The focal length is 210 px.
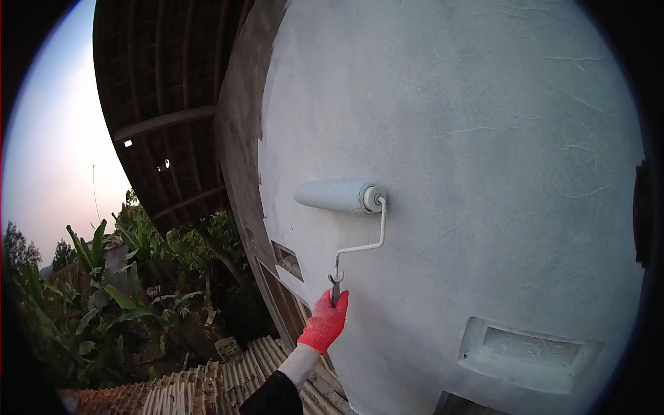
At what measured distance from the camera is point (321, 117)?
0.394 m

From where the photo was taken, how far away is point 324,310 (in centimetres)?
38.6

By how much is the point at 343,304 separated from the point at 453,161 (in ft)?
1.081

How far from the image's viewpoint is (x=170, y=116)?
1463 mm

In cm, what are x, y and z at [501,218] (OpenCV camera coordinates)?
(19.4, 0.5, 17.6)

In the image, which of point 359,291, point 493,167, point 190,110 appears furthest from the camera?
point 190,110

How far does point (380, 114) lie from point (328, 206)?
17.9cm

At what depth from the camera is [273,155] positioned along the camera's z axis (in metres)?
0.648

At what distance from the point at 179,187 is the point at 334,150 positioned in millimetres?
2578

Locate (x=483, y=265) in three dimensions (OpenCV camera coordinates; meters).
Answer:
(0.196, 0.064, 0.206)

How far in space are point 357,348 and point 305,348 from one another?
0.325m

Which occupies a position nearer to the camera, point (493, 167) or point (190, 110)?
point (493, 167)

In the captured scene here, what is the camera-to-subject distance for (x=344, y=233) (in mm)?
446

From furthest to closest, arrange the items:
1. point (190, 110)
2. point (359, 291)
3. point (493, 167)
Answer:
1. point (190, 110)
2. point (359, 291)
3. point (493, 167)

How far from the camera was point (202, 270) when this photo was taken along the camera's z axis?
3.955 m

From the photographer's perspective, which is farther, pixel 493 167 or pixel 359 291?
pixel 359 291

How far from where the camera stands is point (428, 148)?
0.768 feet

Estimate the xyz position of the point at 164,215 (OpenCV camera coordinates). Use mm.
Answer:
(-2287, 16, 2368)

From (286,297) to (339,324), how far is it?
52.72 inches

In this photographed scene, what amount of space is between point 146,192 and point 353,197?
2.647 m

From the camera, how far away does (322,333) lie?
14.28 inches

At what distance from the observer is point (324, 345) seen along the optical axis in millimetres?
349
